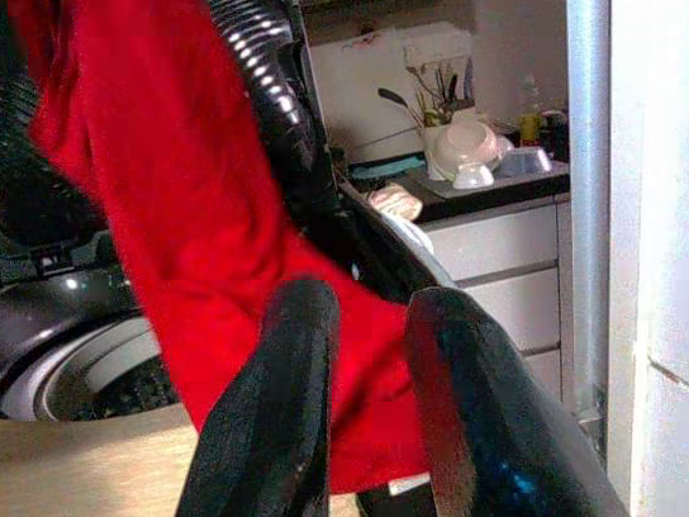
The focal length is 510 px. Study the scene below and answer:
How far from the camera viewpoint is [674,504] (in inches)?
12.55

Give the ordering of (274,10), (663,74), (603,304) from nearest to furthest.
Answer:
(663,74) < (603,304) < (274,10)

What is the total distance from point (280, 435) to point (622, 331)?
32.1 cm

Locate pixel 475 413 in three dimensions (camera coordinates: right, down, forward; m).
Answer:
(0.016, 0.019, 0.064)

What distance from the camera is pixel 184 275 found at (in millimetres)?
387

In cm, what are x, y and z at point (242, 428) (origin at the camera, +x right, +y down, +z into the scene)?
(-1.3, 2.1, 6.2)

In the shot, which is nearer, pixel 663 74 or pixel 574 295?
pixel 663 74

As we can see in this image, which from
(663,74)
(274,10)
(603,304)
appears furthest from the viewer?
(274,10)

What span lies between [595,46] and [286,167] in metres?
0.46

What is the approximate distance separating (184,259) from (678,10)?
0.34m

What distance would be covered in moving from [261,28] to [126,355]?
1.735 feet

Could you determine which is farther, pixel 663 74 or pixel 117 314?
pixel 117 314

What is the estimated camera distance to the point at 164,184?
37.6cm

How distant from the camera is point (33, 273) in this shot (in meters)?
0.75

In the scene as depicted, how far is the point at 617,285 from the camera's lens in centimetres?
31.9

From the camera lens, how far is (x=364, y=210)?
25.87 inches

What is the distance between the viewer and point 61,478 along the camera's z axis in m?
0.37

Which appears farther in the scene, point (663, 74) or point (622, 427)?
point (622, 427)

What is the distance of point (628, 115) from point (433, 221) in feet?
2.52

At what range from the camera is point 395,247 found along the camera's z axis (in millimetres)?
549

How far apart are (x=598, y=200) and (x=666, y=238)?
0.05 metres

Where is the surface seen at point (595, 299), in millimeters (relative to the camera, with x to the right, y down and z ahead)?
(165, 27, 339)

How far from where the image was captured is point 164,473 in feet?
1.23
